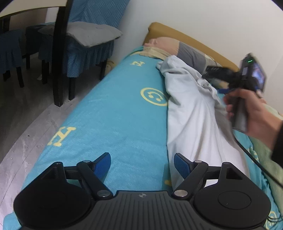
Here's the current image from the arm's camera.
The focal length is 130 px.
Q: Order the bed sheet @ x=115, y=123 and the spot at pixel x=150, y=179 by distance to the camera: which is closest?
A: The spot at pixel x=150, y=179.
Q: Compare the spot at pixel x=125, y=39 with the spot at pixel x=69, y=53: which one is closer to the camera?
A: The spot at pixel x=69, y=53.
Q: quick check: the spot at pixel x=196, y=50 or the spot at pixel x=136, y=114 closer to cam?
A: The spot at pixel x=136, y=114.
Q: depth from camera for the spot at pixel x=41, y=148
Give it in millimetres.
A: 487 mm.
